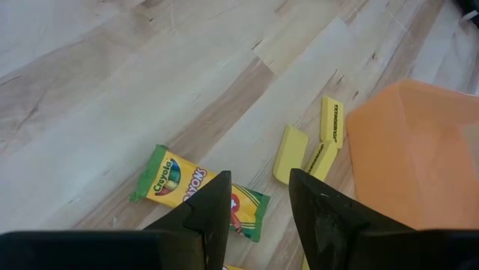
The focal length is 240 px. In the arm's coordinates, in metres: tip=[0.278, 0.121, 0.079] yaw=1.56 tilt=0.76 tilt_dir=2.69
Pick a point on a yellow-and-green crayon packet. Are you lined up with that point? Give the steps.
Yellow-and-green crayon packet: pixel (180, 180)
Where the gripper would land if it went straight down: (211, 196)
Offset right in the picture ≈ -0.027 m
Offset up in the picture ≈ 0.009 m
Picture right, in the arm's axes = (cos(yaw), sin(yaw)) = (cos(1.56), sin(1.56)) = (0.011, 1.000)
Picture up, in the arm's axes = (-sin(yaw), cos(yaw)) = (-1.000, 0.011)
Move = offset right × picture right + offset up × picture up = -0.027 × (0.011, 1.000) + 0.009 × (-1.000, 0.011) = (-0.009, -0.027) m
Target = tip + move = (0.278, 0.121) + (-0.009, -0.027) = (0.269, 0.094) m
Length of the move = √((-0.009)² + (-0.027)²) = 0.028 m
Lined up (within 0.02 m)? 0.028 ≥ 0.02, so no
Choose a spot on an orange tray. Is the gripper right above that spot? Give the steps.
Orange tray: pixel (419, 151)
Where the gripper would land if it went straight down: (211, 196)
Offset right in the picture ≈ 0.274 m
Offset up in the picture ≈ 0.064 m
Picture right, in the arm's axes = (cos(yaw), sin(yaw)) = (cos(1.56), sin(1.56)) = (0.011, 1.000)
Picture up, in the arm's axes = (-sin(yaw), cos(yaw)) = (-1.000, 0.011)
Move = offset right × picture right + offset up × picture up = 0.274 × (0.011, 1.000) + 0.064 × (-1.000, 0.011) = (-0.061, 0.275) m
Target = tip + move = (0.278, 0.121) + (-0.061, 0.275) = (0.217, 0.396) m
Length of the move = √((-0.061)² + 0.275²) = 0.282 m
Lined up (within 0.02 m)? 0.282 ≥ 0.02, so no
